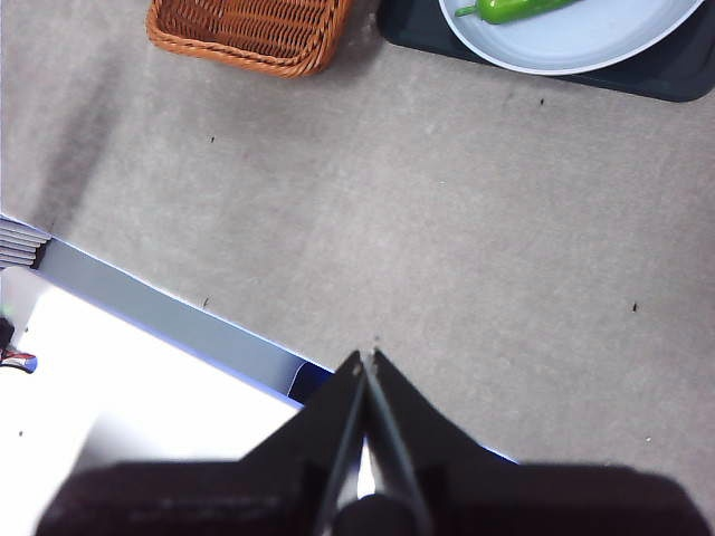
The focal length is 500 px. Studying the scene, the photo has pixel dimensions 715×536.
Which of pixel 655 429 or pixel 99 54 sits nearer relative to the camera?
pixel 655 429

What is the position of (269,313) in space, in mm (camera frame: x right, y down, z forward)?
(-83, 40, 434)

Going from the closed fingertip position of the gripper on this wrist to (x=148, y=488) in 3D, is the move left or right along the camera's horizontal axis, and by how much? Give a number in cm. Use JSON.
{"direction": "left", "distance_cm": 2.4}

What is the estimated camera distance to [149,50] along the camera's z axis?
535 millimetres

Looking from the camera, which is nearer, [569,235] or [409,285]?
[569,235]

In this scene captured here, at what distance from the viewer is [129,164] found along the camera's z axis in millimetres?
518

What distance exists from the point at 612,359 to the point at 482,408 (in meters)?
0.094

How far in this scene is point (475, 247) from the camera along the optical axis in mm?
383

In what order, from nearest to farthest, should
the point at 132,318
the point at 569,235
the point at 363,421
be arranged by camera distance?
the point at 363,421 < the point at 569,235 < the point at 132,318

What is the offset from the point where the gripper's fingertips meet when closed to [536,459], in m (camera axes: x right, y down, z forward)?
(0.115, 0.102, 0.221)

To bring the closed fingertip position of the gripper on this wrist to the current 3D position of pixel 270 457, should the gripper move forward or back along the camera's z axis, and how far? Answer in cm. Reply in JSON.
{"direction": "back", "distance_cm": 4.5}

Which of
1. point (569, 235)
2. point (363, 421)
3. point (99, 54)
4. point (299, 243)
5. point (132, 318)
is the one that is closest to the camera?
point (363, 421)

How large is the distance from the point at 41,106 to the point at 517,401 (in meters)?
0.597

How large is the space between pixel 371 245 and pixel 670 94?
0.239 m

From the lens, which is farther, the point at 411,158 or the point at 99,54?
the point at 99,54

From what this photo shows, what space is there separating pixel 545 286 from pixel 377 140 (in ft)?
0.599

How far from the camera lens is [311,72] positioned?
403 mm

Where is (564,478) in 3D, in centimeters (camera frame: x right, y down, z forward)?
(2.2, 2.3, 5.6)

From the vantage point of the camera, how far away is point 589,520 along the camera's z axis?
2.09 inches

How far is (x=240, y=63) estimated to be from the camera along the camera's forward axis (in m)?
0.425

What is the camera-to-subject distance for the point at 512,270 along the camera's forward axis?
37.1 centimetres

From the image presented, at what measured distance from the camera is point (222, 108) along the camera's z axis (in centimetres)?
48.8

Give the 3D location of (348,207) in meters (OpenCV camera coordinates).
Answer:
(-0.016, -0.050, 0.426)

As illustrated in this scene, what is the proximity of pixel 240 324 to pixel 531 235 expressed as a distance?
25.3cm

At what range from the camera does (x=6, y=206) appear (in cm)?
57.0

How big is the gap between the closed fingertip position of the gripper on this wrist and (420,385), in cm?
26.6

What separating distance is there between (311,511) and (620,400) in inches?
12.85
